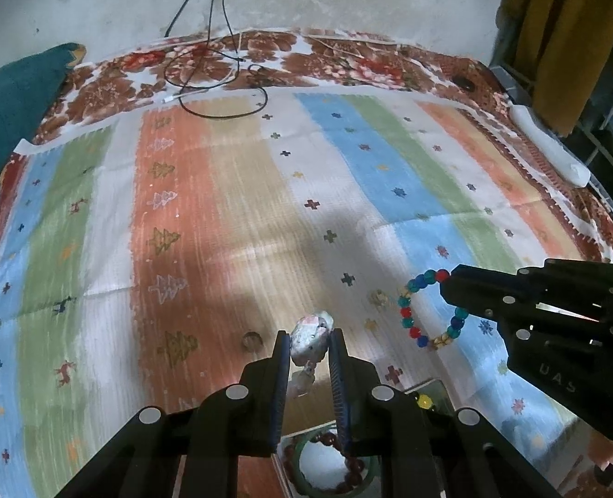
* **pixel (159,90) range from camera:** 51.2 cm.
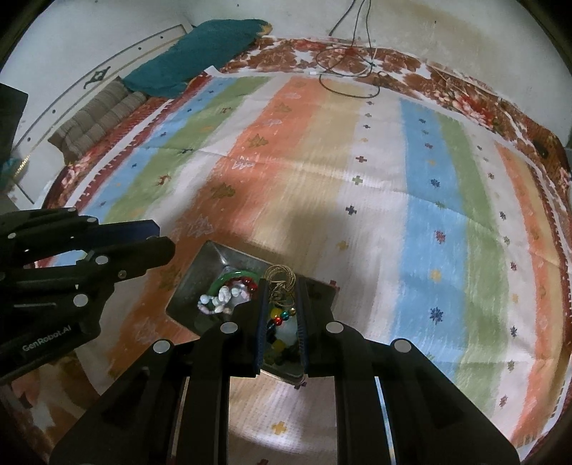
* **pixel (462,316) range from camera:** 20.3 cm.
